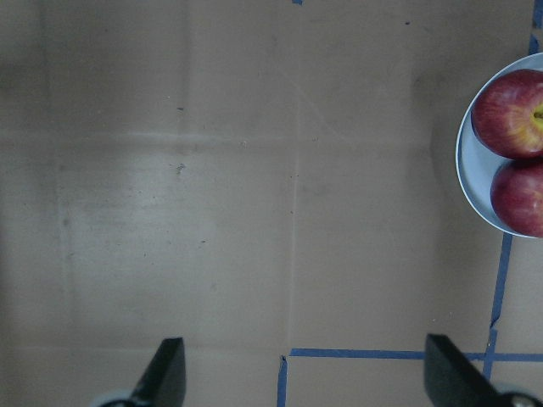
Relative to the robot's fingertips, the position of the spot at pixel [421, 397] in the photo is lower.
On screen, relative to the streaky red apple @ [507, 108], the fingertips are lower.
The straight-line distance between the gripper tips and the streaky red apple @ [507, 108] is 11 inches.
